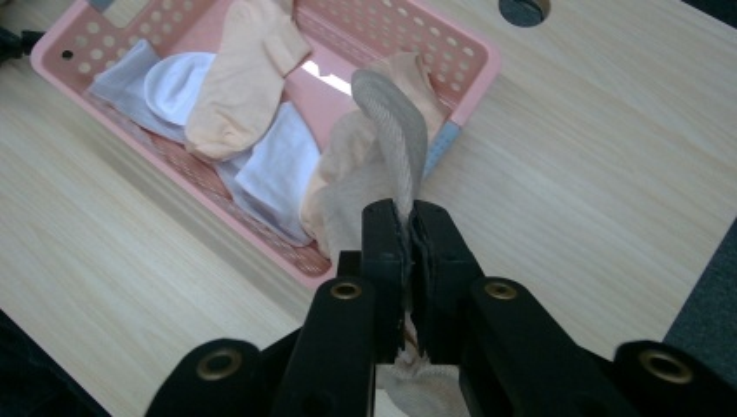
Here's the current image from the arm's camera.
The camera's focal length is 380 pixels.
* **the spot at <223, 153> depth from viewpoint:** 31.6 centimeters.
* **spatial distance the spot at <212, 110> to the spot at <84, 54>:** 10.7 centimeters.
* **distance camera to the spot at <232, 19>:** 37.2 centimeters.
* **the spot at <70, 106> z distance from camera:** 36.6 centimeters.
